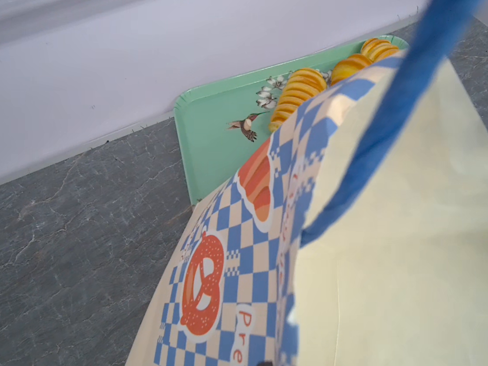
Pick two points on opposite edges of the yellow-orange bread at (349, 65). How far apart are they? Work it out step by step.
Physical size: about 6.2 cm
Opposite edges: (331, 76), (366, 56)
Size in pixels = sqrt((366 - 331)^2 + (76 - 56)^2) = 40 px
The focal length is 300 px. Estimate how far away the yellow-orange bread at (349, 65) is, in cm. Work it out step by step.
Distance = focal length * physical size / size in pixels = 300 * 6.2 / 40 = 46.5 cm
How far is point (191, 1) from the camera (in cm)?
44.6
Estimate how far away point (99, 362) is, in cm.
36.2
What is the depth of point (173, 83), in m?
0.524
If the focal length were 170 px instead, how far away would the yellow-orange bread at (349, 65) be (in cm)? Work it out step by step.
Distance = focal length * physical size / size in pixels = 170 * 6.2 / 40 = 26.4 cm
